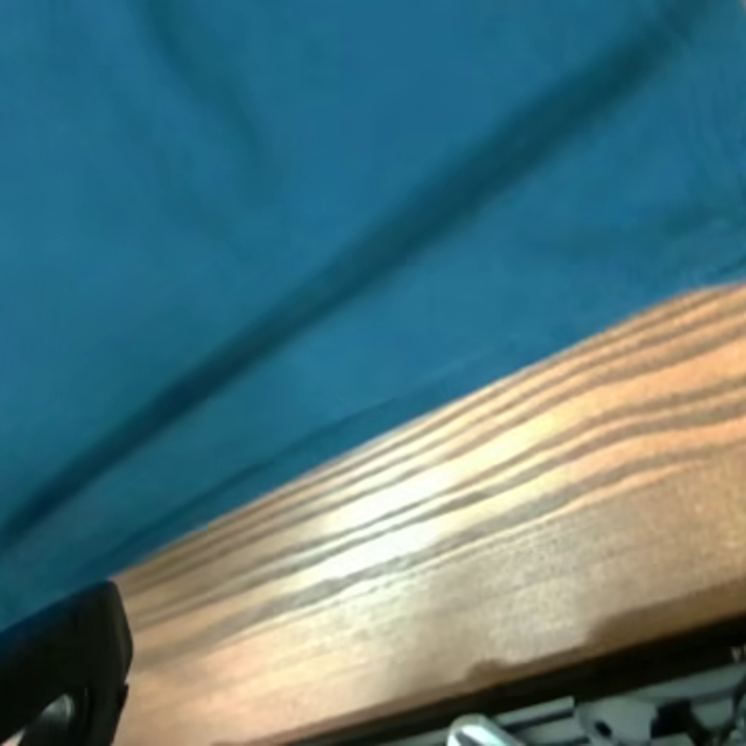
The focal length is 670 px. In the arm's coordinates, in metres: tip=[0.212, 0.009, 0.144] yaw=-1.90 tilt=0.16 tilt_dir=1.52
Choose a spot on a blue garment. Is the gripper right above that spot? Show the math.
Blue garment: pixel (212, 224)
Where the gripper would land: (539, 266)
Offset right in the picture: about -0.122 m
Offset up in the picture: about 0.008 m
Picture right, in the arm's axes = (cos(yaw), sin(yaw)) = (cos(-1.90), sin(-1.90)) = (-0.323, -0.946)
Picture up, in the arm's axes = (-sin(yaw), cos(yaw)) = (0.946, -0.323)
Move = offset right * picture right + offset up * picture up = -0.122 * (-0.323, -0.946) + 0.008 * (0.946, -0.323) = (0.047, 0.113) m
Target = tip + move = (0.212, 0.009) + (0.047, 0.113) = (0.259, 0.122) m
Distance to move = sqrt(0.047^2 + 0.113^2) = 0.122 m
Lined up (within 0.02 m)? 0.122 >= 0.02, so no
